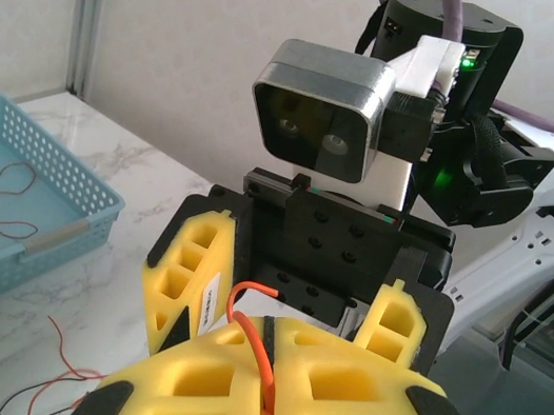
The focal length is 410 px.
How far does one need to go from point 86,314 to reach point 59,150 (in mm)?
244

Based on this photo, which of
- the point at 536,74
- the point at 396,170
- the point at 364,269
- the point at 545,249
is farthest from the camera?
the point at 536,74

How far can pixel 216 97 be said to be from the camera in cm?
80.2

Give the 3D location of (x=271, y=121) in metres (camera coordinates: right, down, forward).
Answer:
(-0.002, -0.030, 0.144)

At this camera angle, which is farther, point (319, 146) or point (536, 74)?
point (536, 74)

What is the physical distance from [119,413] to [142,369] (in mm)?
12

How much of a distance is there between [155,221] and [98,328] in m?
0.22

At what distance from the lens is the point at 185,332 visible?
0.15m

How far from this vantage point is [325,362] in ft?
0.23

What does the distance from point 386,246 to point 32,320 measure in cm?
44.3

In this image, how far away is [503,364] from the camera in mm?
739

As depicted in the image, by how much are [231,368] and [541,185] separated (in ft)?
1.05

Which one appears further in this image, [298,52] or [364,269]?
[364,269]

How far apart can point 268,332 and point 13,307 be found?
19.11 inches

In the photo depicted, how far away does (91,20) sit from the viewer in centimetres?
81.1

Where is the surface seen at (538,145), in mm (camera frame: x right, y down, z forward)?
(192, -45, 305)

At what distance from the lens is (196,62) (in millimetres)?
787

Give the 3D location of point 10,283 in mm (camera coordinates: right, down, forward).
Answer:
(-306, 87, 456)

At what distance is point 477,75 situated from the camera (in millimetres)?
203

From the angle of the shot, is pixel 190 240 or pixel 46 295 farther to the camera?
pixel 46 295

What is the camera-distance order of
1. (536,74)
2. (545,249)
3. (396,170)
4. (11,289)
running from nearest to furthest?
(396,170) < (545,249) < (11,289) < (536,74)

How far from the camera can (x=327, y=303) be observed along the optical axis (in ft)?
0.64

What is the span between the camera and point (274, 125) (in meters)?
0.14
